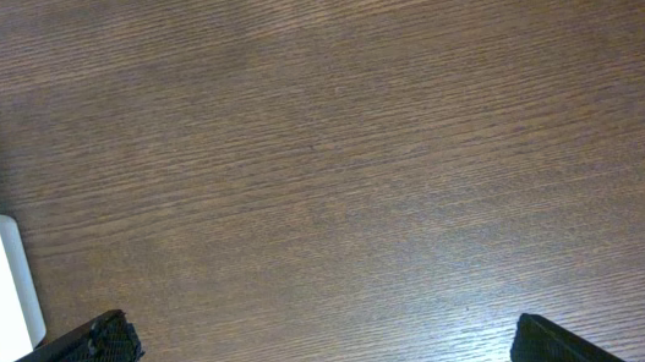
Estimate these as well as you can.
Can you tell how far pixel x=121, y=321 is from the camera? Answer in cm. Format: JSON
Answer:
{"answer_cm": 8.9}
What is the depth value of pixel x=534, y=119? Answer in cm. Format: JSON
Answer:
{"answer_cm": 24.6}
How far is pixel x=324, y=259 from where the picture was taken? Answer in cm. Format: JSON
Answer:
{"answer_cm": 25.1}
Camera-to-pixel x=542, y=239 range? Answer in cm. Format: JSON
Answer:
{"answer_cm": 24.7}
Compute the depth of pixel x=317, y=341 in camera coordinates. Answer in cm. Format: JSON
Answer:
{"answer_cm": 25.1}
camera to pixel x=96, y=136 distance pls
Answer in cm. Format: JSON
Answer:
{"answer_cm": 25.3}
